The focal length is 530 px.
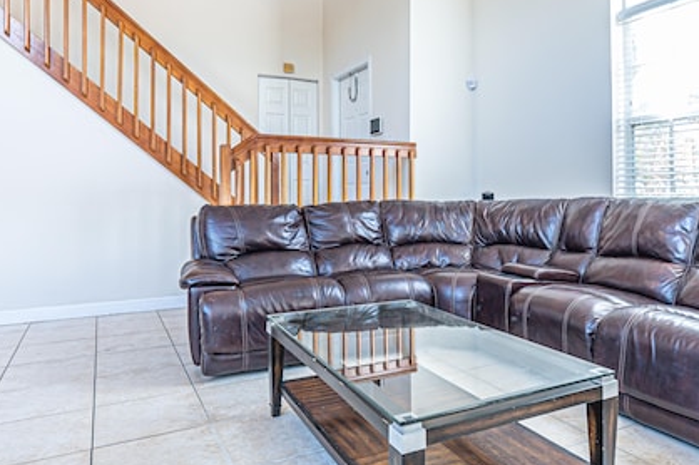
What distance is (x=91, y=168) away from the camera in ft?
15.2

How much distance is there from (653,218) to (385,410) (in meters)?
2.22

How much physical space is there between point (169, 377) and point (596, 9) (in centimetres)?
374

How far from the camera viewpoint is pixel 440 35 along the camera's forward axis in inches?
190

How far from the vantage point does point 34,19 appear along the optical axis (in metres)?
5.22

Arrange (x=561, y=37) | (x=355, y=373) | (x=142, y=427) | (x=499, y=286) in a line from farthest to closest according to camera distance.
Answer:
(x=561, y=37)
(x=499, y=286)
(x=142, y=427)
(x=355, y=373)

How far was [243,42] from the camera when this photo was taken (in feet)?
20.0

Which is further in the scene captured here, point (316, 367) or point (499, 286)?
point (499, 286)

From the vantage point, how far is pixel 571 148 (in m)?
3.96

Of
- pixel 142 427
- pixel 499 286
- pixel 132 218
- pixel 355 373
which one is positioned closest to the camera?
pixel 355 373

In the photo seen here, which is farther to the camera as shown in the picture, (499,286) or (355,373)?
(499,286)

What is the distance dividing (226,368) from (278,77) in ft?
14.0

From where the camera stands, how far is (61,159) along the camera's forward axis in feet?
14.9

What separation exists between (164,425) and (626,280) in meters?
2.40

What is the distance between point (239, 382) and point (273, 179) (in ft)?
6.11

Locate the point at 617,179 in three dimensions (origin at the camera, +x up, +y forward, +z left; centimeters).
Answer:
(38, 363, -193)

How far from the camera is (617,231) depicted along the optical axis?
3015 mm

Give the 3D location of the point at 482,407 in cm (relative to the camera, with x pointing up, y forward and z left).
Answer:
(-46, 143, -36)

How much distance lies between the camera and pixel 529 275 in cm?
311

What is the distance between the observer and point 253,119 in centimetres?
626

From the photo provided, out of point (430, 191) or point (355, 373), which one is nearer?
point (355, 373)

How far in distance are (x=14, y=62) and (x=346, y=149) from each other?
273cm

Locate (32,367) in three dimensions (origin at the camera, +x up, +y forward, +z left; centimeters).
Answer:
(-76, 330, 182)
